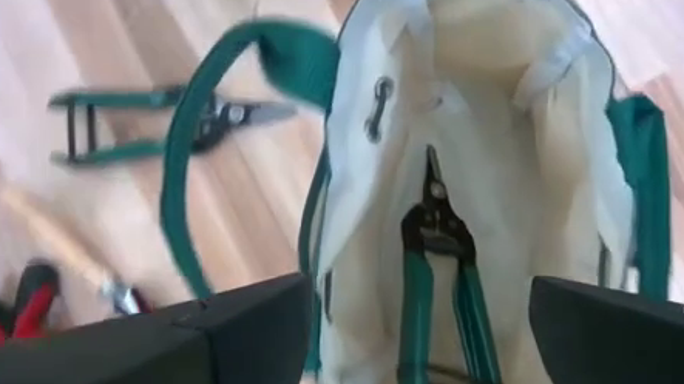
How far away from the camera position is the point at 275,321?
8.3cm

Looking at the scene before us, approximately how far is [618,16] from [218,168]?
10.55 inches

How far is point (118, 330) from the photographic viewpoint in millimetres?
63

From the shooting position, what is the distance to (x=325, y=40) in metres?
0.173

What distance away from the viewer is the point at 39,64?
37.5 centimetres

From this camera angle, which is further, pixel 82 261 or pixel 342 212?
pixel 82 261

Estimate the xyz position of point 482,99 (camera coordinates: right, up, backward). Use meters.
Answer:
(0.085, 0.055, -0.298)

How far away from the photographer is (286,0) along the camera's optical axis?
33.8 centimetres

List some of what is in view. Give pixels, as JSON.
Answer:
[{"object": "bag", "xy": [414, 309]}]

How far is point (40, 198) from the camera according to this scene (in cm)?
36.9

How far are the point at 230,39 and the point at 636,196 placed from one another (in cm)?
15.4

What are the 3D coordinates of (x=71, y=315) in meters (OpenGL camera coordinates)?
(-0.188, -0.087, -0.360)

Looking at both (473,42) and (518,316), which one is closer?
(473,42)

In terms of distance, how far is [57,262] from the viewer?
1.195 feet

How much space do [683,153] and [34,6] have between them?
0.444 meters

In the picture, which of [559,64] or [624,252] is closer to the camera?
[624,252]

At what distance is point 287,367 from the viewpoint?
9.0cm

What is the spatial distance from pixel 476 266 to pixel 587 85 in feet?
0.475
